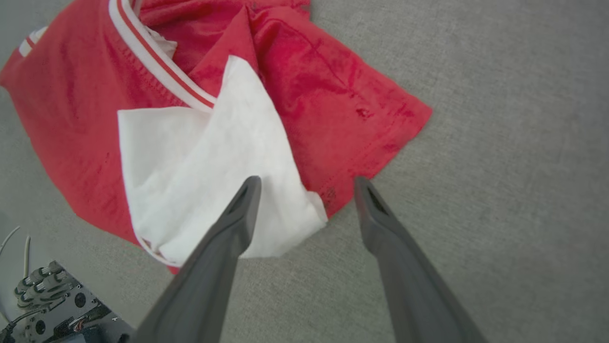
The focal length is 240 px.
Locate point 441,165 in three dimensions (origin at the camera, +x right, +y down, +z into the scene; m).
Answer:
(0.086, -0.002, 0.144)

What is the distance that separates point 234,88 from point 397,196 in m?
0.116

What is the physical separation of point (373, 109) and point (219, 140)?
3.82 inches

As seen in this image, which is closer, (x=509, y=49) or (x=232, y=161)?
(x=232, y=161)

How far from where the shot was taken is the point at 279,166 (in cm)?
11.0

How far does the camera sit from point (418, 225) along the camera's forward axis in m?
0.141

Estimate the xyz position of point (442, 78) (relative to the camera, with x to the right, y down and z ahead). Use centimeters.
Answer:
(9.4, -6.1, 15.5)

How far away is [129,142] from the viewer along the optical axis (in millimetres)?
119

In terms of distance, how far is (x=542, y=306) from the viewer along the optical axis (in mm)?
126

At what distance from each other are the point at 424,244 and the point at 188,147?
0.151m

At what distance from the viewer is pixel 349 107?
0.500 feet

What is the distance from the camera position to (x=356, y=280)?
5.61 inches

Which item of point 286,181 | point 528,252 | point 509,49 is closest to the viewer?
point 286,181

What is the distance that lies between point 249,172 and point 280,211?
2.6 cm

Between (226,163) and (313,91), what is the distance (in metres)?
0.074

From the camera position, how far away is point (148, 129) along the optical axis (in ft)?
0.406

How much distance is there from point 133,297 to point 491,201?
0.847 ft

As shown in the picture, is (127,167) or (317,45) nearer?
(127,167)

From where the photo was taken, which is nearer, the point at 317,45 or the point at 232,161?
the point at 232,161

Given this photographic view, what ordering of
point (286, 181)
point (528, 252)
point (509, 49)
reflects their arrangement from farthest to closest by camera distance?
point (509, 49), point (528, 252), point (286, 181)

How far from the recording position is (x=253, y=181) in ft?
0.323

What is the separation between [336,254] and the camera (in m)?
0.146

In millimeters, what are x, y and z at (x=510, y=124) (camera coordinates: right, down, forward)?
(133, -29, 144)
